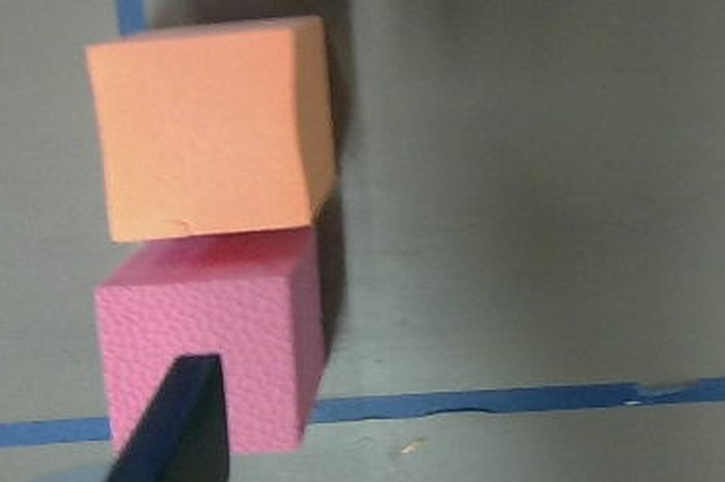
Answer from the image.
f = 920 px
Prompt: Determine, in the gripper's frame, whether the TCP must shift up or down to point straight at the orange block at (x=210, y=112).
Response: The gripper should go up.

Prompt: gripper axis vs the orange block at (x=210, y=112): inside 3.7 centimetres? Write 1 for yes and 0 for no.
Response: 0

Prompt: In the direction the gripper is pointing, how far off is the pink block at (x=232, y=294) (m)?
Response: 0.118 metres in the pointing direction.

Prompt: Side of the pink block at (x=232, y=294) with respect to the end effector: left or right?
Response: The answer is left.

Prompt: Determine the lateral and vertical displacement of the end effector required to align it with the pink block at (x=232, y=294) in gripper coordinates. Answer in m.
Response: Shift 0.076 metres to the left and 0.030 metres down.

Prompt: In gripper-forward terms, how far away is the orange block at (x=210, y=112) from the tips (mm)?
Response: Approx. 120 millimetres.

